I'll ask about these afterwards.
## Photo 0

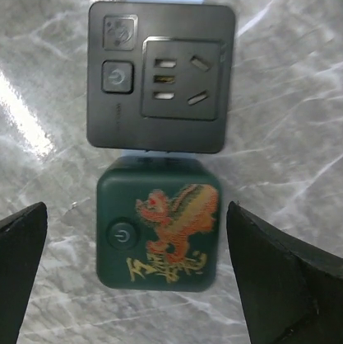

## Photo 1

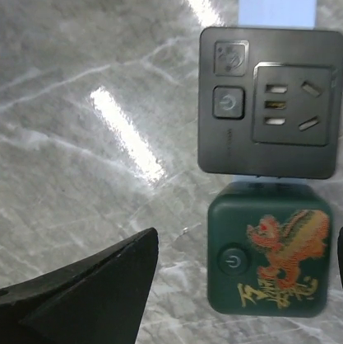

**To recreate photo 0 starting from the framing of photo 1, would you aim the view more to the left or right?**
right

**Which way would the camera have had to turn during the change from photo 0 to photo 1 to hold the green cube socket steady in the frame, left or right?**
right

